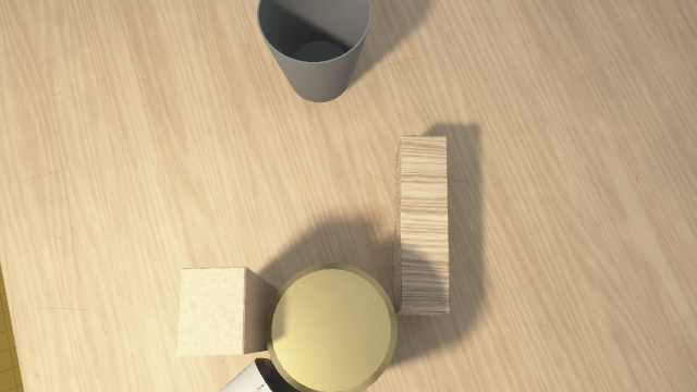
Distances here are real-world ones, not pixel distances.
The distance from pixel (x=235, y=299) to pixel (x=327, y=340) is 58 mm.
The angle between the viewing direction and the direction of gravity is 15 deg.
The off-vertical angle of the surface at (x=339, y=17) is 9 deg.
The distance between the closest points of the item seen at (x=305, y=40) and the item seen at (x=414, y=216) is 63 mm.
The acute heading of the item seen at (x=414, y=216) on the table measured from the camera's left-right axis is 88 deg.
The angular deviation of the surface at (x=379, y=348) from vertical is 90 deg.
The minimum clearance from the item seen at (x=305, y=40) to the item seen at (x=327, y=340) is 138 mm.
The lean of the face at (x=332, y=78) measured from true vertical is 8 deg.
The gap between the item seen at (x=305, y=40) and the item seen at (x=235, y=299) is 146 mm.
